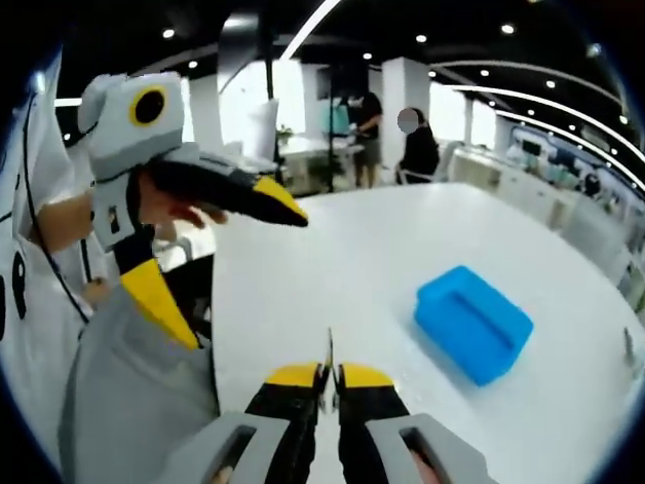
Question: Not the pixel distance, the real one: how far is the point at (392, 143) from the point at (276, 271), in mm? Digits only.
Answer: 3917

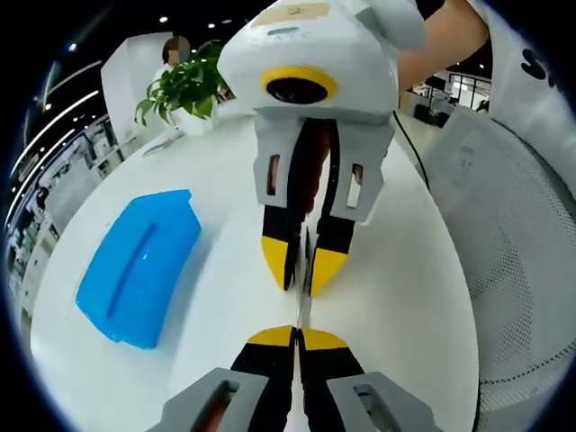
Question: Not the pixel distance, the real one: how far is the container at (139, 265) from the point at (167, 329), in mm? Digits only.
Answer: 106

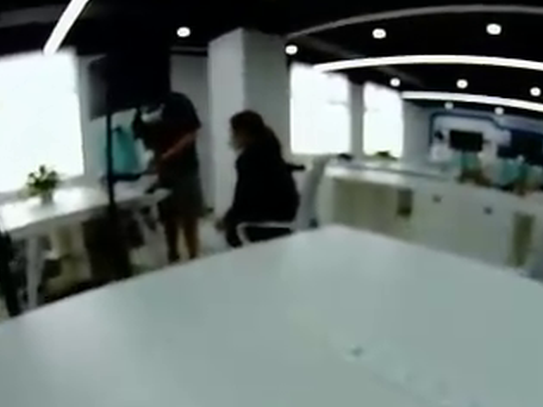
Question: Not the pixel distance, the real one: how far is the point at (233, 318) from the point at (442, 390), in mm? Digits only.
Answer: 321

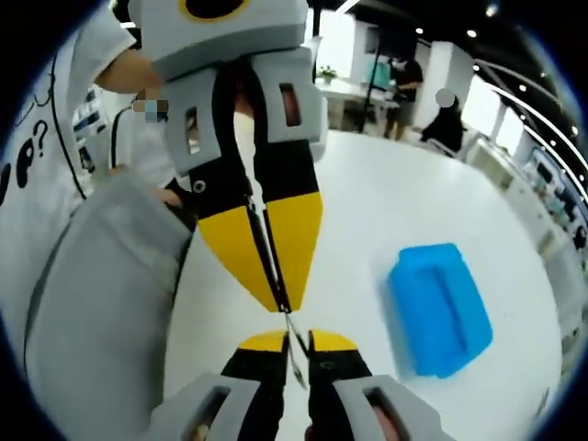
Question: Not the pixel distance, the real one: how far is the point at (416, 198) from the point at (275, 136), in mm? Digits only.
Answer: 432

